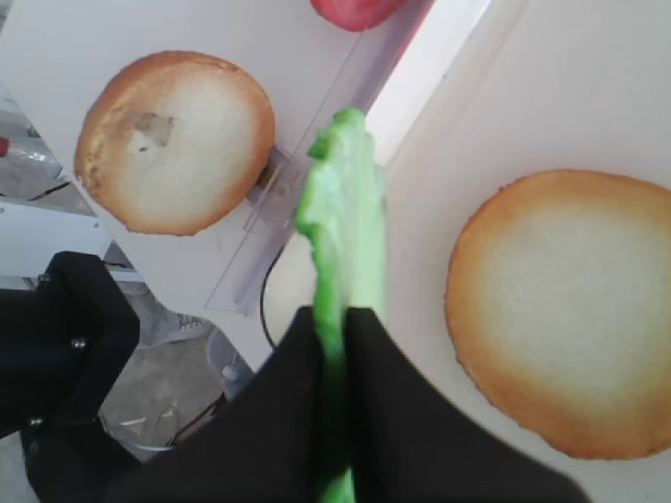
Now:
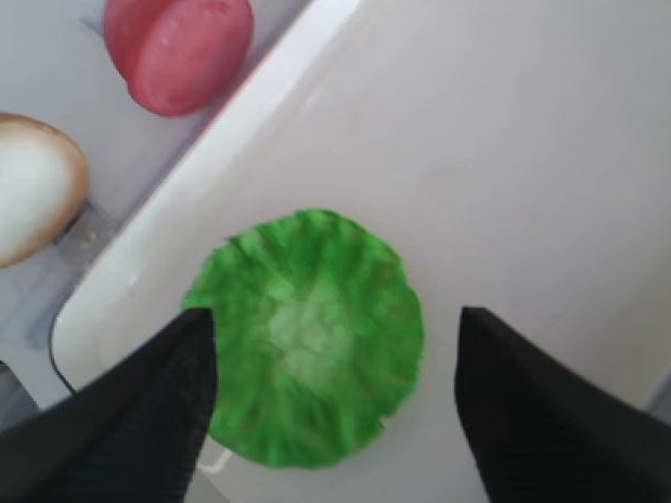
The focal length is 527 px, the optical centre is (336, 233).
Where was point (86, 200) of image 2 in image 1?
[274, 147]
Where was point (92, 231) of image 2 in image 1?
[286, 183]
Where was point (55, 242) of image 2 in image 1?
[250, 198]
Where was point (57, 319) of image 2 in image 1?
[263, 286]
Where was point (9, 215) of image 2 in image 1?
[199, 172]
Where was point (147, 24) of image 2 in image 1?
out of view
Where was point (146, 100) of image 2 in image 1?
[334, 5]
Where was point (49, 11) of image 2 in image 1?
out of view
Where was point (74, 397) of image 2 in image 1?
on the gripper
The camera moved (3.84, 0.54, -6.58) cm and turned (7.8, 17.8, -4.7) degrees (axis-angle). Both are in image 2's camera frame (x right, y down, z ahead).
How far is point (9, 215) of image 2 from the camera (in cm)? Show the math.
Match in image 1: (199, 172)
Lens distortion: small
With the camera's turn undone = (199, 172) rotated by (-7.8, -17.8, 4.7) degrees = (8, 221)
Parallax in y = 221 - 215 = 6 px, too small to triangulate
Estimated depth ≈ 29.6 cm
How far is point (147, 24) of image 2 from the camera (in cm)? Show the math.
Match in image 1: out of view, so can't triangulate
Estimated depth ≈ 26.6 cm
